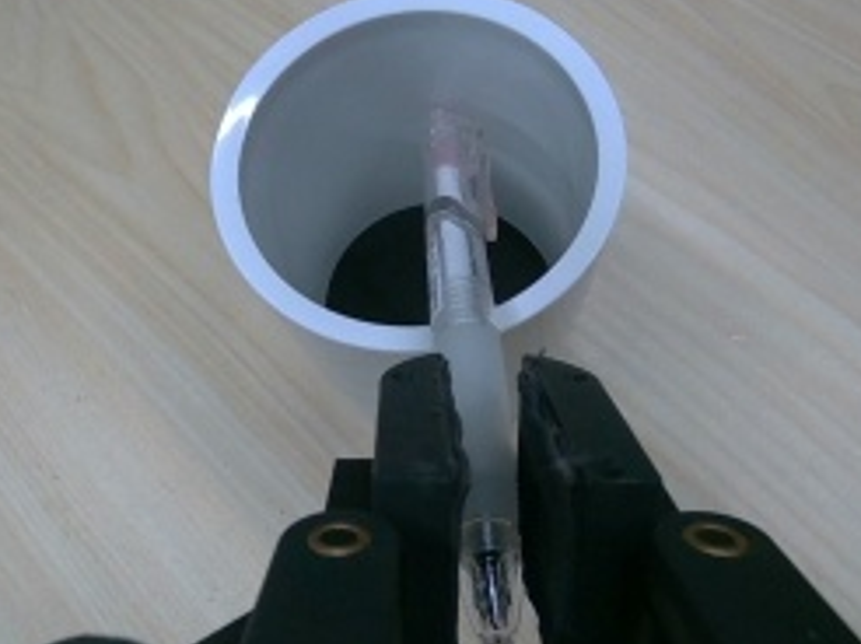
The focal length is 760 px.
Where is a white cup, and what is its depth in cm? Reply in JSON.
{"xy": [407, 50], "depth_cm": 18.0}
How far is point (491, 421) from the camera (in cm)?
9.8
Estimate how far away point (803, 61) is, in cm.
26.3
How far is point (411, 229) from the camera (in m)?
0.249
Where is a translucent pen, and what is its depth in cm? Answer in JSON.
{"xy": [460, 201], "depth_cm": 14.0}
